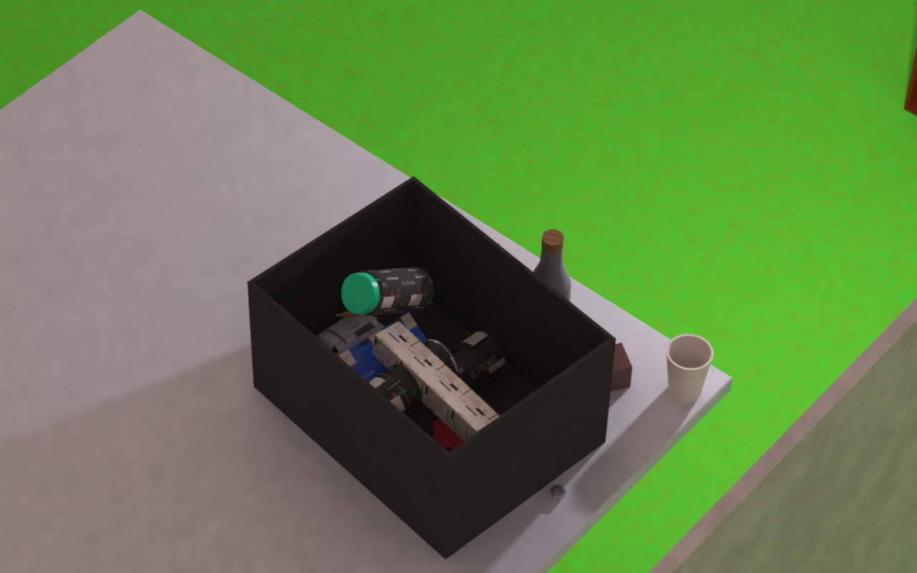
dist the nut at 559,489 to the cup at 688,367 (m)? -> 0.28 m
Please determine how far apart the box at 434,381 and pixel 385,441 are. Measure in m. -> 0.10 m
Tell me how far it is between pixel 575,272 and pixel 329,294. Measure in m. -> 1.33 m
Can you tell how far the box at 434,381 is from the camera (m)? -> 3.39 m
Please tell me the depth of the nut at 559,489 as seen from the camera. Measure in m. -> 3.50 m
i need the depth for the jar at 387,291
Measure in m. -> 3.42 m
